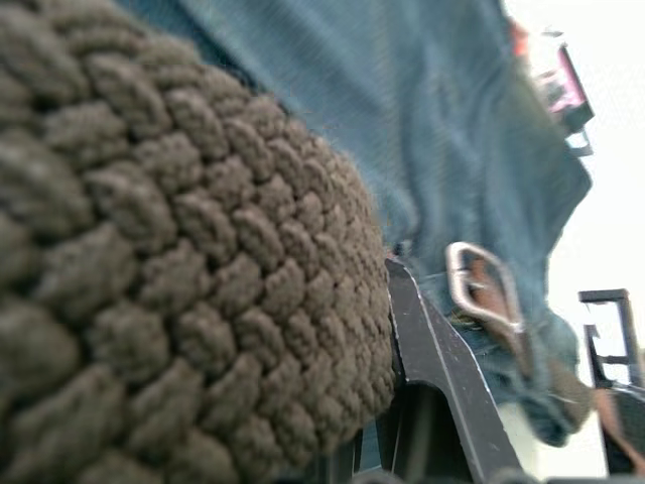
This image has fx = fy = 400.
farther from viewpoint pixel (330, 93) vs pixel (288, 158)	Pixel (330, 93)
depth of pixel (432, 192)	17.7 cm
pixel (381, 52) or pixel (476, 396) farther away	Pixel (381, 52)
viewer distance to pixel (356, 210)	6.2 cm
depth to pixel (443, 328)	6.7 cm
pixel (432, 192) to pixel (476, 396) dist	12.8 cm
